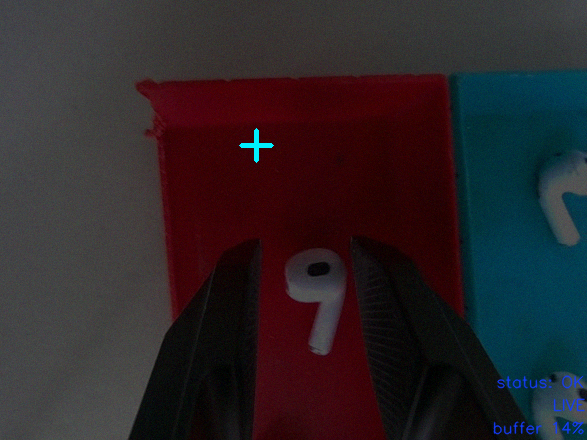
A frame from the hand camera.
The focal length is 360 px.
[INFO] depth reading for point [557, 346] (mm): 138
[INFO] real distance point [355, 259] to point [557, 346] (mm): 105
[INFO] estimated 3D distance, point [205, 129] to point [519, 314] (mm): 134
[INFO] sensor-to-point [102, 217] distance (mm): 121
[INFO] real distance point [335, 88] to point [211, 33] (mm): 56
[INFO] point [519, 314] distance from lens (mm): 137
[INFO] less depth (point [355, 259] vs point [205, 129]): point [355, 259]
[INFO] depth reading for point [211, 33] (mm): 125
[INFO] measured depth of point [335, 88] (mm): 97
